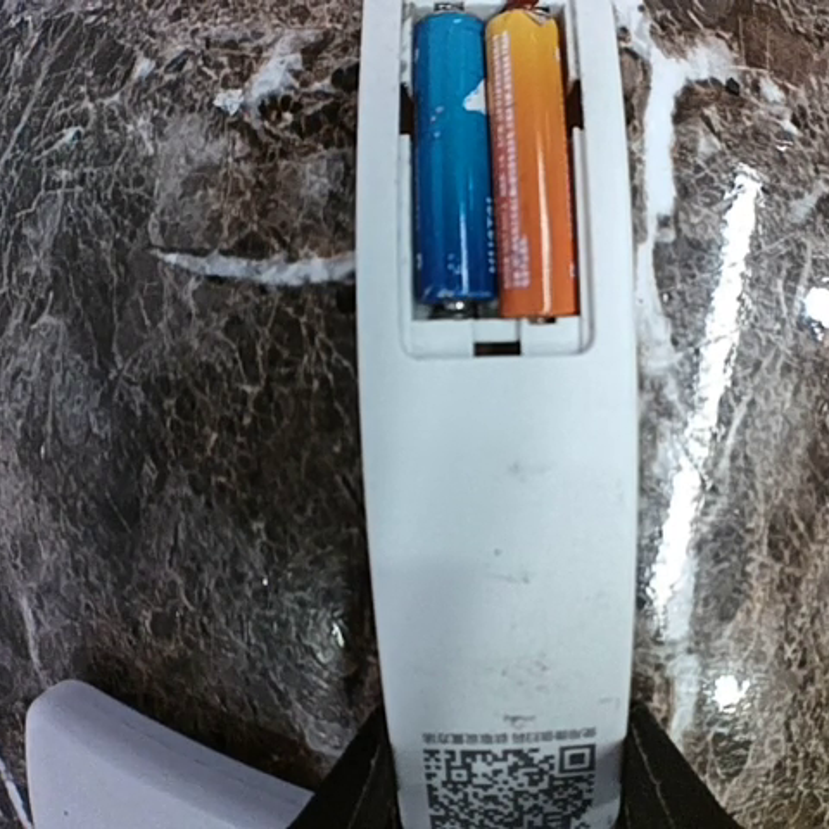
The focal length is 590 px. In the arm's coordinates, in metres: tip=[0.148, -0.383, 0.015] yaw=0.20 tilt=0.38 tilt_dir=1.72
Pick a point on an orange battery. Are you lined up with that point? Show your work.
Orange battery: at (532, 185)
Where the gripper would land: (510, 718)
Offset right in the image: about 0.005 m
Offset up in the image: about 0.084 m
Image right, in the arm's axes = (cos(yaw), sin(yaw)) = (cos(0.20), sin(0.20)) = (0.980, 0.199)
Image up, in the arm's axes = (-sin(yaw), cos(yaw)) = (-0.199, 0.980)
Move = offset right * image right + offset up * image up = 0.005 * (0.980, 0.199) + 0.084 * (-0.199, 0.980) = (-0.012, 0.083) m
Target = tip + move = (0.148, -0.383) + (-0.012, 0.083) = (0.136, -0.300) m
Distance to move = sqrt((-0.012)^2 + 0.083^2) = 0.084 m
Lined up (within 0.02 m)? 0.084 >= 0.02, so no
